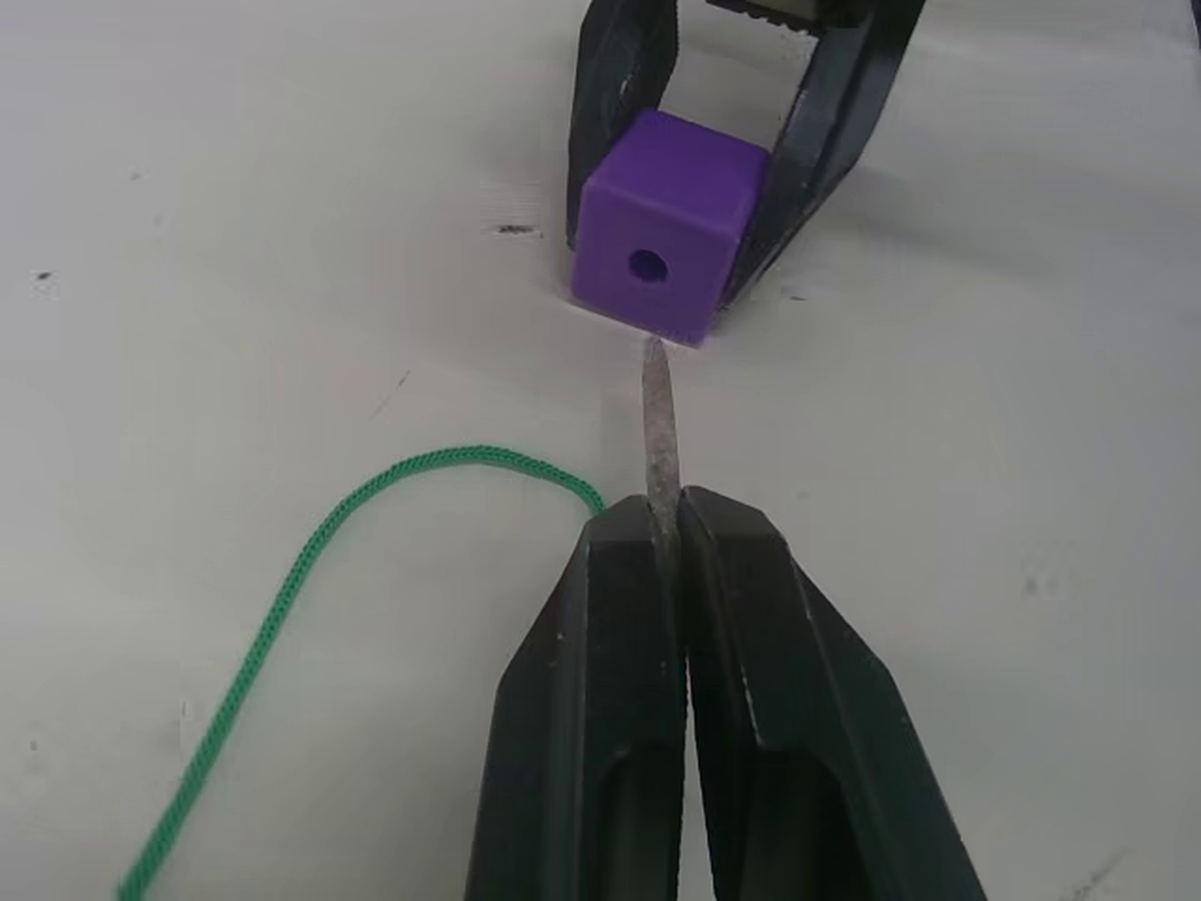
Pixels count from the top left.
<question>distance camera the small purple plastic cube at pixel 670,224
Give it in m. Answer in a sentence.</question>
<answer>In this image, the depth of the small purple plastic cube at pixel 670,224 is roughly 0.143 m.</answer>
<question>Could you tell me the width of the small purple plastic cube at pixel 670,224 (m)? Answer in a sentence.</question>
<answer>Side to side, the width of the small purple plastic cube at pixel 670,224 is about 0.032 m.</answer>
